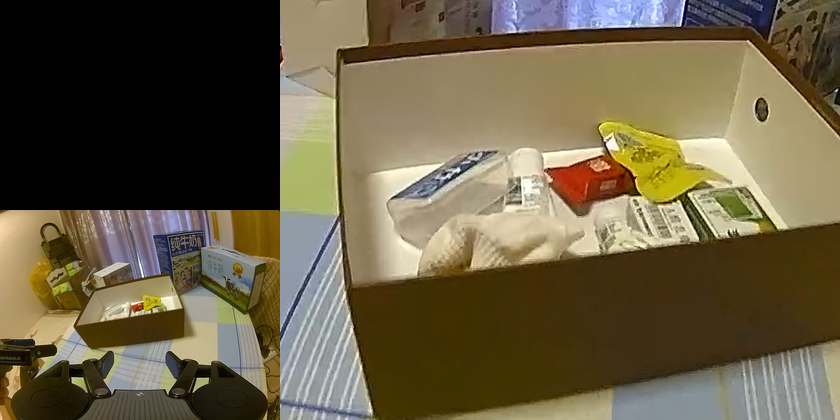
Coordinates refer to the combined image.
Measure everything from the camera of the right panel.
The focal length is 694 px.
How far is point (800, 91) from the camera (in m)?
0.494
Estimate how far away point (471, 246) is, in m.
0.430
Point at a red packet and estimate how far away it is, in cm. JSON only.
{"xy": [591, 177], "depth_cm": 53.0}
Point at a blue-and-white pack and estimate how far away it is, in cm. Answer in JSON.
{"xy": [450, 181], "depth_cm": 49.5}
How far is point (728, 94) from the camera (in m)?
0.585
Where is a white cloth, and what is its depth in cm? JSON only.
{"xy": [500, 244], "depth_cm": 42.6}
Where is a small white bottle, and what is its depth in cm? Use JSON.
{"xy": [525, 181], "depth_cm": 51.9}
